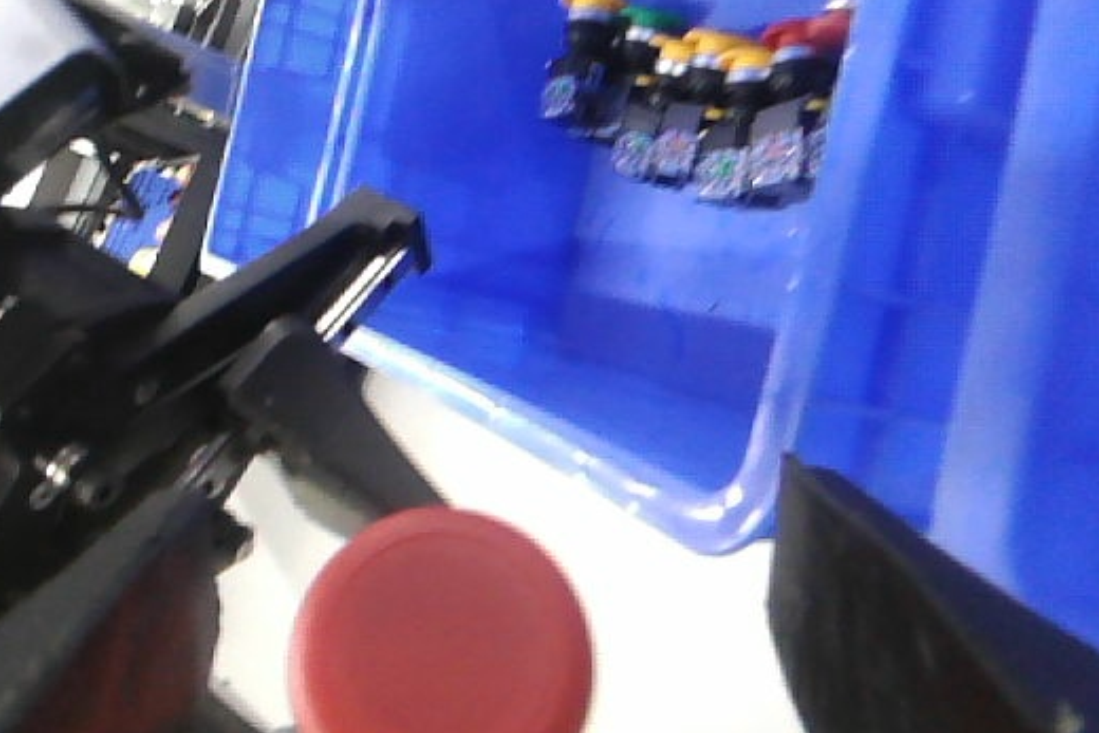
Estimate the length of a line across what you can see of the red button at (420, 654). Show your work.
Real span ≈ 3.5 cm
Endpoints: (292, 654), (590, 654)
Span in the image = 590 - 292 = 298 px
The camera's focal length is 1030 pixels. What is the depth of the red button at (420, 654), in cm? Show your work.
Distance from the camera = focal length · real span / span in the image = 1030 · 3.5 / 298 = 12.1 cm
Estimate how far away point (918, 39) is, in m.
0.21
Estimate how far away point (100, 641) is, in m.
0.09
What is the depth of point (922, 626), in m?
0.08
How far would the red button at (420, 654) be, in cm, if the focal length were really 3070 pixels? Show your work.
Distance from the camera = focal length · real span / span in the image = 3070 · 3.5 / 298 = 36.1 cm
